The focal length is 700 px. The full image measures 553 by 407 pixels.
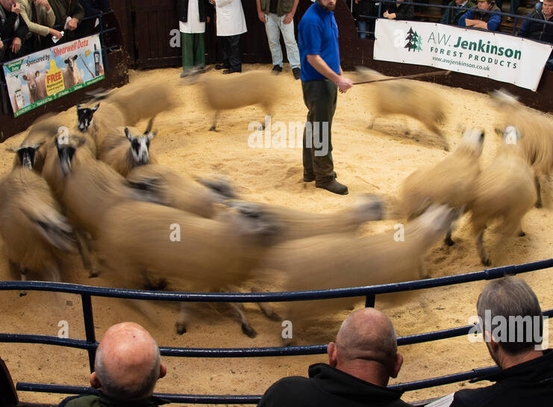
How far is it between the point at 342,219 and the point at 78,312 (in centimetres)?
197

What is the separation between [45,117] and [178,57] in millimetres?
4933

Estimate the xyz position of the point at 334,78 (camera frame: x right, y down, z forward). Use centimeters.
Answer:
(54, -115, 642)

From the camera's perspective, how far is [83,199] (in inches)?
209

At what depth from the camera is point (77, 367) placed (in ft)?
14.6

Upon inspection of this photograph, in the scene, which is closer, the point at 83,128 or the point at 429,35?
the point at 83,128

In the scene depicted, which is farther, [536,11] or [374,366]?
[536,11]

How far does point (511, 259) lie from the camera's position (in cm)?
572

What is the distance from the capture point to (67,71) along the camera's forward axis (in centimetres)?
947

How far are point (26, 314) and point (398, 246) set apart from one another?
262 centimetres

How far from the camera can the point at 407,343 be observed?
11.0 feet

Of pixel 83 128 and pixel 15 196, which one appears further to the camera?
pixel 83 128

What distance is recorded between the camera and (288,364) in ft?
14.8

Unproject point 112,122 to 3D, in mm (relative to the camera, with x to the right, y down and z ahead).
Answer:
(-1749, -869, 7494)

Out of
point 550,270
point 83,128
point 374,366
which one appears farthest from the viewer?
point 83,128

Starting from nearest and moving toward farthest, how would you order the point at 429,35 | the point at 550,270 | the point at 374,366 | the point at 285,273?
the point at 374,366, the point at 285,273, the point at 550,270, the point at 429,35

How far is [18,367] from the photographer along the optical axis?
442cm

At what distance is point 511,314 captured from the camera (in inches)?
98.6

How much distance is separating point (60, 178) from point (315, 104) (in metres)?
2.53

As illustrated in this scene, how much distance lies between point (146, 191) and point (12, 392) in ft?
6.59

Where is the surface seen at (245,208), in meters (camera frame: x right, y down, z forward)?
(-0.21, 0.03, 4.82)

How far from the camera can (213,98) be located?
880 cm

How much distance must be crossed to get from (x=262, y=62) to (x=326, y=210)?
6.31 m
